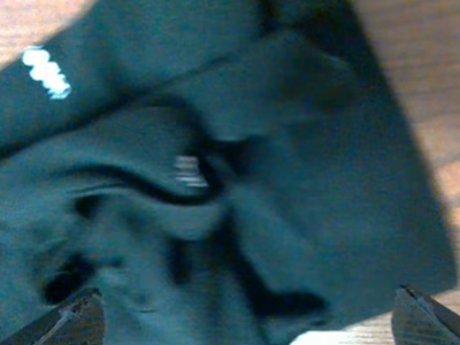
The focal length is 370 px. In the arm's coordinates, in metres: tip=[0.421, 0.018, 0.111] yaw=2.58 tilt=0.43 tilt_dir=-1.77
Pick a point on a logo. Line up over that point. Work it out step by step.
Logo: at (36, 56)
Spot straight below the gripper: (278, 239)
Offset right in the image ≈ -0.153 m
Offset up in the image ≈ 0.107 m
Image right, in the arm's axes = (cos(yaw), sin(yaw)) = (cos(2.58), sin(2.58)) = (-0.846, 0.533)
Image up, in the arm's axes = (-sin(yaw), cos(yaw)) = (-0.533, -0.846)
Move = offset right * image right + offset up * image up = -0.153 * (-0.846, 0.533) + 0.107 * (-0.533, -0.846) = (0.072, -0.172) m
New position = tip + move = (0.421, 0.018) + (0.072, -0.172) = (0.493, -0.154) m
Distance to move = sqrt(0.072^2 + (-0.172)^2) = 0.186 m
Lined up before moving (within 0.02 m)? 0.186 >= 0.02, so no
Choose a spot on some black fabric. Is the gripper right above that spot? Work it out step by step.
Black fabric: at (207, 189)
Spot straight below the gripper: (278, 239)
Offset right in the image ≈ -0.039 m
Offset up in the image ≈ 0.028 m
Image right, in the arm's axes = (cos(yaw), sin(yaw)) = (cos(2.58), sin(2.58)) = (-0.846, 0.533)
Image up, in the arm's axes = (-sin(yaw), cos(yaw)) = (-0.533, -0.846)
Move = offset right * image right + offset up * image up = -0.039 * (-0.846, 0.533) + 0.028 * (-0.533, -0.846) = (0.018, -0.044) m
New position = tip + move = (0.421, 0.018) + (0.018, -0.044) = (0.439, -0.026) m
Distance to move = sqrt(0.018^2 + (-0.044)^2) = 0.048 m
Lined up (within 0.02 m)? 0.048 >= 0.02, so no
